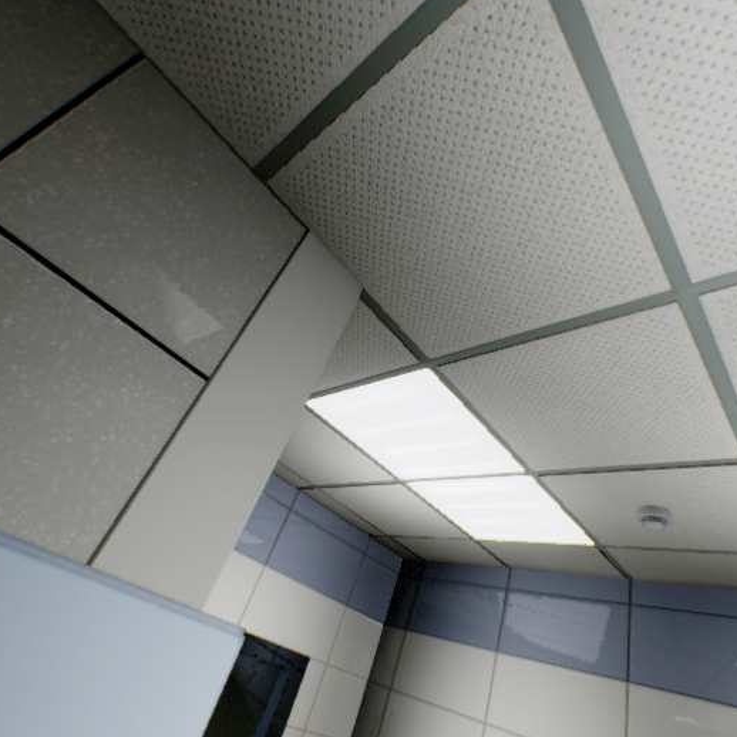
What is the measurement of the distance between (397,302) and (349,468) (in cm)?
183

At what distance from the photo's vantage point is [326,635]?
3.97 m

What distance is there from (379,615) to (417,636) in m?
0.48

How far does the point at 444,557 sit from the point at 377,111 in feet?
13.1

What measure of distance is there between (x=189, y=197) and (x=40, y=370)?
0.66 metres

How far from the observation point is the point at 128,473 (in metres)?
1.13

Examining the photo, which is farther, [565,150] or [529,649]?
[529,649]

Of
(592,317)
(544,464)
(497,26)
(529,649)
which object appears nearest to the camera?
(497,26)

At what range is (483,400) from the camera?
6.94 ft

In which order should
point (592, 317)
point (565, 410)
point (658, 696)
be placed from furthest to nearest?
point (658, 696) > point (565, 410) > point (592, 317)

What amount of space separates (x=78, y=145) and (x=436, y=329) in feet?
4.11

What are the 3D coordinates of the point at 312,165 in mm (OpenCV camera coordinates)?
(-169, -627, 1477)

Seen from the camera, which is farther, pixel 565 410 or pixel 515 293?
pixel 565 410

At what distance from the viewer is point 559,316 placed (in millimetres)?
1585

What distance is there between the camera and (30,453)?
101 cm

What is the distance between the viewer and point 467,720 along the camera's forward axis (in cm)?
334

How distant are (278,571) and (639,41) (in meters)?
3.95

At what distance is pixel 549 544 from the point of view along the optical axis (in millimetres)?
3214

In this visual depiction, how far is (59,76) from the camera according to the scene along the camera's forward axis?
1239mm

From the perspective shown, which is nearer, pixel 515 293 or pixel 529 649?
pixel 515 293

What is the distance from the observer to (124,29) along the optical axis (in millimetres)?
1359

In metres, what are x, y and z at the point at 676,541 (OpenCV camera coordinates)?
(1.83, 1.03, 2.54)

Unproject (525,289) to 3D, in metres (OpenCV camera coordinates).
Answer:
(0.54, -0.27, 1.55)
